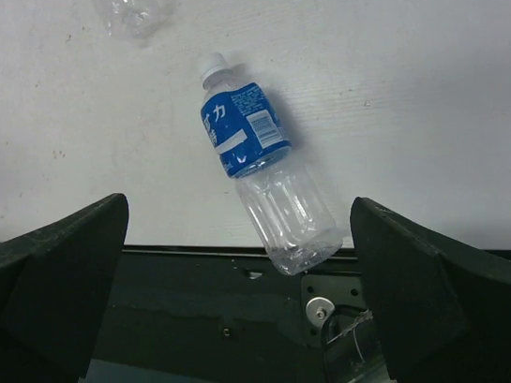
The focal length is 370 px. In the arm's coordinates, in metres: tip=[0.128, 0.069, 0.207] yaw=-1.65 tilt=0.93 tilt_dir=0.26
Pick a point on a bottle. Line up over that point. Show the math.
Bottle: pixel (291, 218)
Where the gripper would land: (331, 176)
Offset right in the picture ≈ -0.032 m
Offset up in the picture ≈ -0.039 m
Picture right, in the arm's axes = (cos(yaw), sin(yaw)) = (cos(-1.65), sin(-1.65)) = (-0.079, -0.997)
Picture up, in the arm's axes = (-sin(yaw), cos(yaw)) = (0.997, -0.079)
Move = offset right × picture right + offset up × picture up = -0.032 × (-0.079, -0.997) + (-0.039) × (0.997, -0.079) = (-0.036, 0.035) m
Target = tip + move = (0.128, 0.069) + (-0.036, 0.035) = (0.092, 0.104) m
Distance to move = √((-0.036)² + 0.035²) = 0.050 m
Lined up before moving (within 0.02 m)? 0.050 ≥ 0.02, so no
